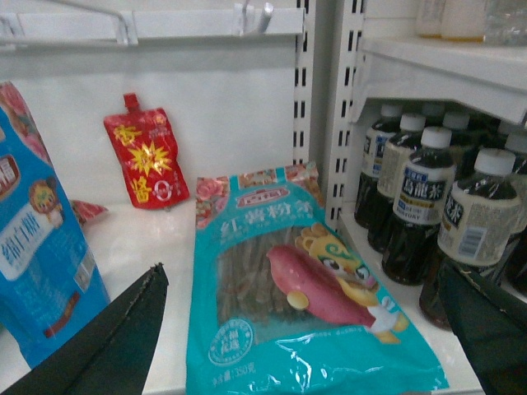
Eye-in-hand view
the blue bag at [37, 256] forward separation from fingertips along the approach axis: 14 centimetres
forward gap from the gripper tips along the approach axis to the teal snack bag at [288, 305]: 14 centimetres
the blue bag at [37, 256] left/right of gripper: Left
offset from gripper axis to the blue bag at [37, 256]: 20 centimetres to the left / 10 centimetres down
